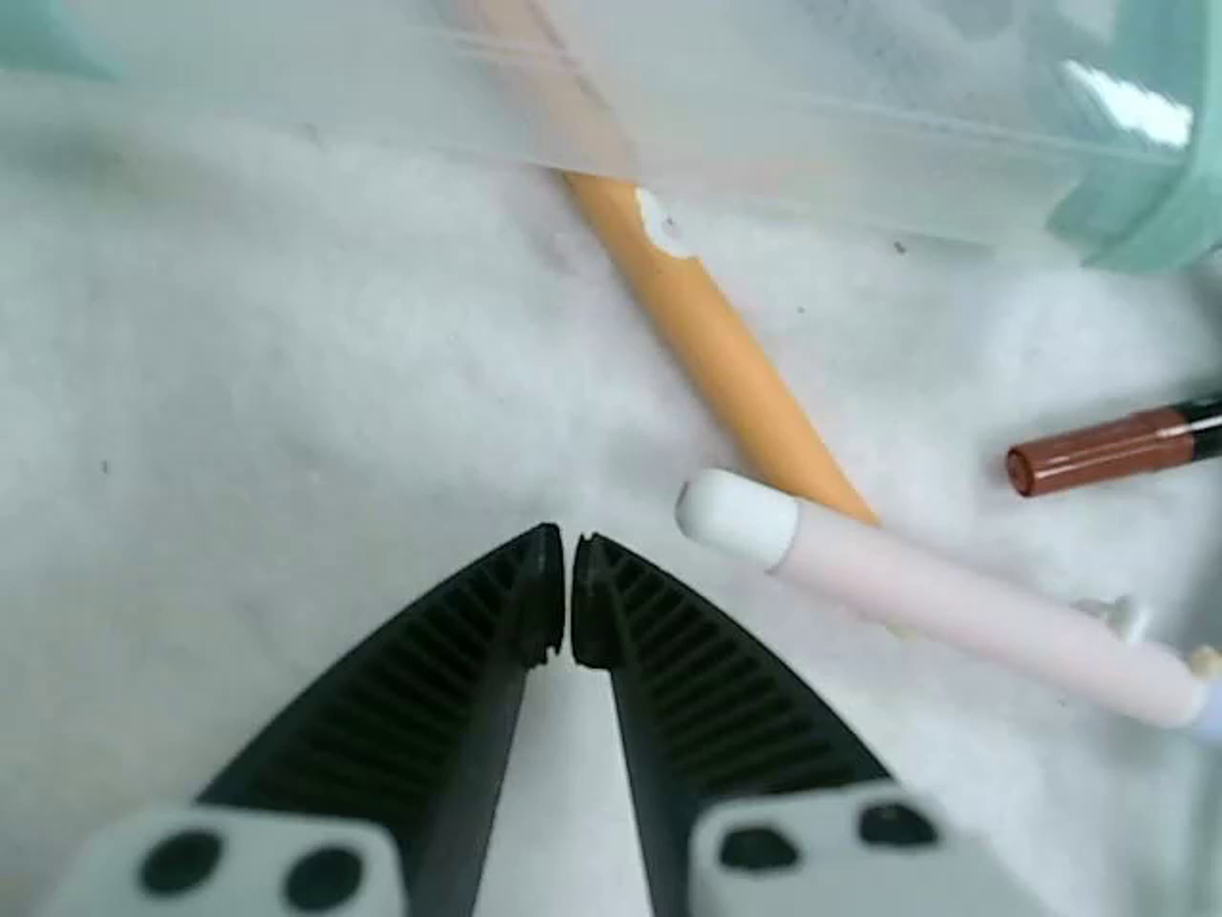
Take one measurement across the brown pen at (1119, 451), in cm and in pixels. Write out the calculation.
True size ≈ 1.0 cm
Endpoints: (1111, 421), (1126, 476)
Size in the image = √((1126 − 1111)² + (476 − 421)²) = 57 px
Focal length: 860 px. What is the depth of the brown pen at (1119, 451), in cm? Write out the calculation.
Depth = focal length × true size ÷ size in the image = 860 × 1.0 ÷ 57 = 15.1 cm
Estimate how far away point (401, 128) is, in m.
0.161
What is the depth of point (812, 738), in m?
0.094
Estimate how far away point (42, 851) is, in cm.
15.2
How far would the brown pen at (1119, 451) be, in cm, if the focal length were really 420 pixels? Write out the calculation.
Depth = focal length × true size ÷ size in the image = 420 × 1.0 ÷ 57 = 7.4 cm
